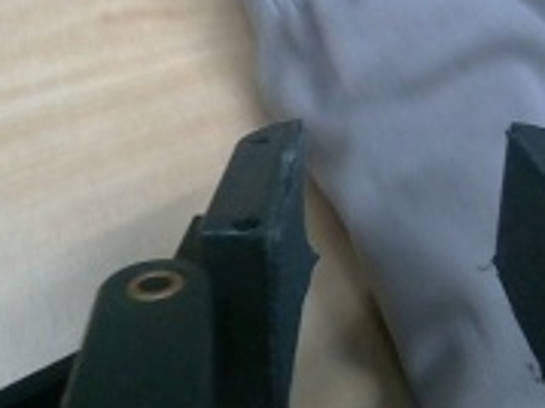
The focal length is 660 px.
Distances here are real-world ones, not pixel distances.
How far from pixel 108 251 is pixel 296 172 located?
6.4 centimetres

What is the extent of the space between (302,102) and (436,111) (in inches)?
1.26

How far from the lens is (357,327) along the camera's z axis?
13.2 centimetres

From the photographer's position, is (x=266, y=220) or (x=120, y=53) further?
(x=120, y=53)

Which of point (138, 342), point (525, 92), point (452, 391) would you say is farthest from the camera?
point (525, 92)

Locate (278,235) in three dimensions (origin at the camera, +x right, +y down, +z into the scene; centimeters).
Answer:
(0.1, 0.4, 7.6)

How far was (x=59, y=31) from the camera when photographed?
0.548 feet

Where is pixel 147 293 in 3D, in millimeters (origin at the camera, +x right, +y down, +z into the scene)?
(-13, 9, 72)

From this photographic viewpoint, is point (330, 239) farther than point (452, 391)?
Yes

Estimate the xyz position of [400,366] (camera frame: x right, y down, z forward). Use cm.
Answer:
(2.5, 3.1, 12.7)

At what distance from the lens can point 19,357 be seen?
132mm

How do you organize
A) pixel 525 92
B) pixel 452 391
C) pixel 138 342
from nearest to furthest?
pixel 138 342 → pixel 452 391 → pixel 525 92

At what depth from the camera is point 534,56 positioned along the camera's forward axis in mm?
166

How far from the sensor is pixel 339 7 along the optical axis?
0.17 metres

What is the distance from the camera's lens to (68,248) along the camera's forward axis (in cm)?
14.2

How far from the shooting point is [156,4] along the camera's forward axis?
17.3 centimetres

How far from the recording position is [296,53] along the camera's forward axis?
0.16 metres

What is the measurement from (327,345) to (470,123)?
0.201 feet

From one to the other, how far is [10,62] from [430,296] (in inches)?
4.41

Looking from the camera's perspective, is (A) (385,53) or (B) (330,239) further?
(A) (385,53)

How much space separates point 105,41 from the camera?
16.7 cm

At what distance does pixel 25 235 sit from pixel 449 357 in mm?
88
